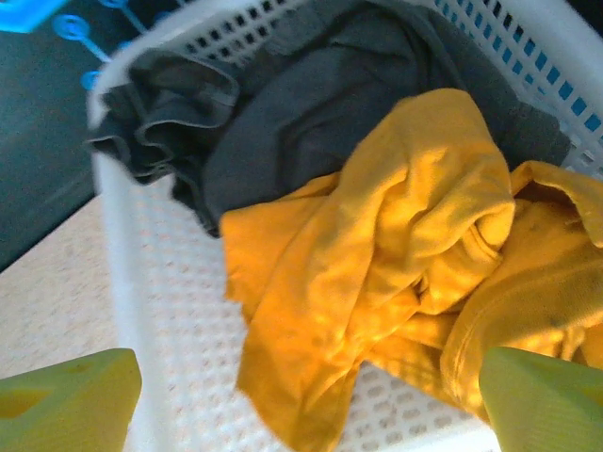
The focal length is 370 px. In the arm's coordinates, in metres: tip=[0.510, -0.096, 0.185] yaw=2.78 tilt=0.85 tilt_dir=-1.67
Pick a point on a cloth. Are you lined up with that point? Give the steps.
Cloth: pixel (405, 263)
Spot straight below the gripper: (377, 364)
Error right in the picture: about 0.024 m
Error up in the picture: about 0.046 m
Picture right, in the arm's axes = (cos(yaw), sin(yaw)) = (cos(2.78), sin(2.78)) = (-0.935, 0.354)
Picture up, in the arm's axes = (-sin(yaw), cos(yaw)) = (-0.354, -0.935)
Move = error right * picture right + error up * picture up = 0.024 * (-0.935, 0.354) + 0.046 * (-0.354, -0.935) = (-0.039, -0.035) m
New position = tip + move = (0.510, -0.096) + (-0.039, -0.035) = (0.471, -0.131) m
Distance to move = sqrt((-0.039)^2 + (-0.035)^2) = 0.052 m
Lined up (within 0.02 m)? 0.052 >= 0.02, so no
